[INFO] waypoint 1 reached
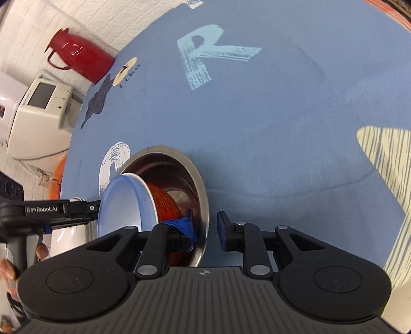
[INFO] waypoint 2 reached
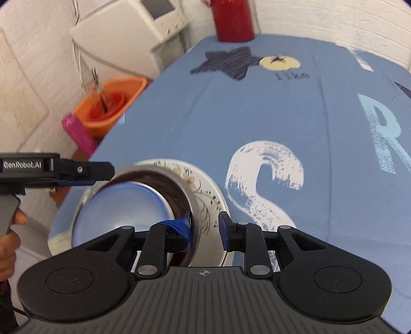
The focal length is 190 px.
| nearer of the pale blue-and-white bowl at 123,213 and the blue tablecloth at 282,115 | The pale blue-and-white bowl |
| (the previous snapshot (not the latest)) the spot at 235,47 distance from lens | 250 millimetres |
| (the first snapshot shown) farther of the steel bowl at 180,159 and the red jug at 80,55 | The red jug |
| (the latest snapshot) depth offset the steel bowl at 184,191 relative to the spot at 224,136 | -131 millimetres |
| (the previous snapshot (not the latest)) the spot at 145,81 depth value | 361 millimetres |
